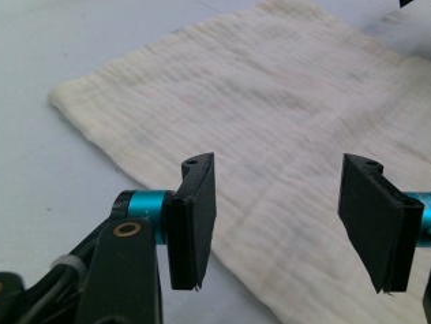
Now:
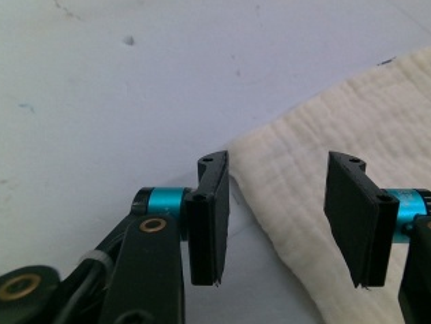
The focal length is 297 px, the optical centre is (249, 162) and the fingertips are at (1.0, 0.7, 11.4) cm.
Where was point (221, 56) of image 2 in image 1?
[53, 47]
